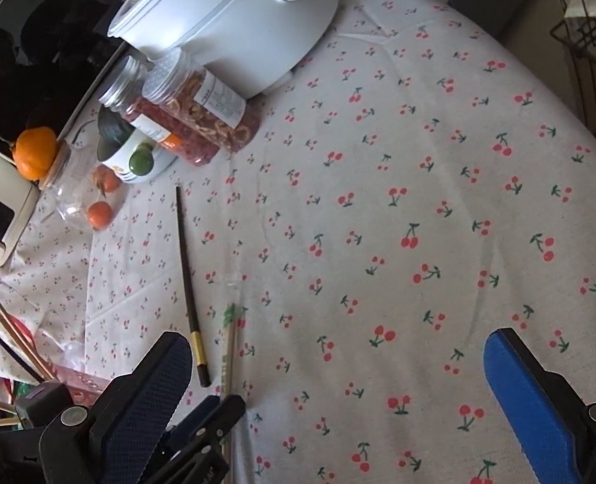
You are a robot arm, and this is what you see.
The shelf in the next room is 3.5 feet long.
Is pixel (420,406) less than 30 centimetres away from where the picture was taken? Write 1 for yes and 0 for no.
1
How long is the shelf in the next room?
The shelf in the next room is 3.5 feet long.
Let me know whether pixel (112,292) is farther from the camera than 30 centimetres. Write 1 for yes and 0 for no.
1
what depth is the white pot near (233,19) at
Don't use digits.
Thirty-two centimetres
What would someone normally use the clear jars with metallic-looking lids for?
They are normally used for storing food or other small items.
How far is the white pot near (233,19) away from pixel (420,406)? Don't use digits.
Thirty-five centimetres
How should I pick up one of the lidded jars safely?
Grip it firmly around the body, not by the lid.
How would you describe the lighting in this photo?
Dim and uneven, with soft shadows.
